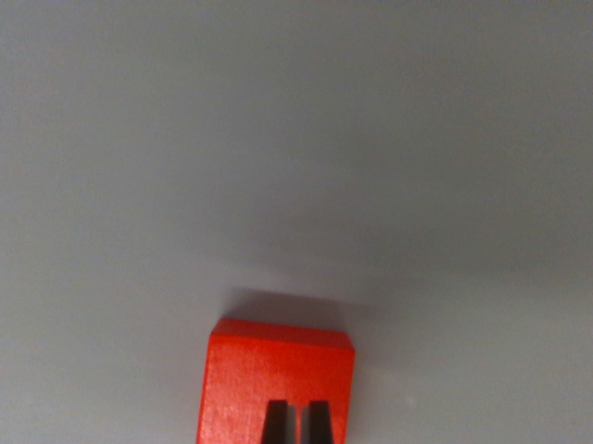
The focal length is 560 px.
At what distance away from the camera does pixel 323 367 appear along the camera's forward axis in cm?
16.9

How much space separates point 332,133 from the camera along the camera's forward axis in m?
0.182

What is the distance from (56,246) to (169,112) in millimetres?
56

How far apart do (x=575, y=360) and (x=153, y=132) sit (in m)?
0.157

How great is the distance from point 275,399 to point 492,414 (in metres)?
0.075

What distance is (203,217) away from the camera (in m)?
0.184

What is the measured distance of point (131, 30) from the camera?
0.587 ft

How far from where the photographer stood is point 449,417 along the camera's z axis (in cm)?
19.0

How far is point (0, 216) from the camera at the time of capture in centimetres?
18.2

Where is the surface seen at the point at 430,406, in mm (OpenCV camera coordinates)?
(43, 59, 189)

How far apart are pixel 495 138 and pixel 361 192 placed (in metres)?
0.046

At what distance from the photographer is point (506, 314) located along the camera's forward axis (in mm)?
188

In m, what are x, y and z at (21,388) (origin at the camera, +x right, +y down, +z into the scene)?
(-0.091, 0.052, 0.186)

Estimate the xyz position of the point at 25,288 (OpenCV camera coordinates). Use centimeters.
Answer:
(-8.8, 1.9, 18.4)

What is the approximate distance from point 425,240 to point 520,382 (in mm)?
57

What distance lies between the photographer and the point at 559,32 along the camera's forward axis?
0.596ft

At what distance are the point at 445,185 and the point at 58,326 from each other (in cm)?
13.3

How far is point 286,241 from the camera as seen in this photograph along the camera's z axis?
18.5 cm
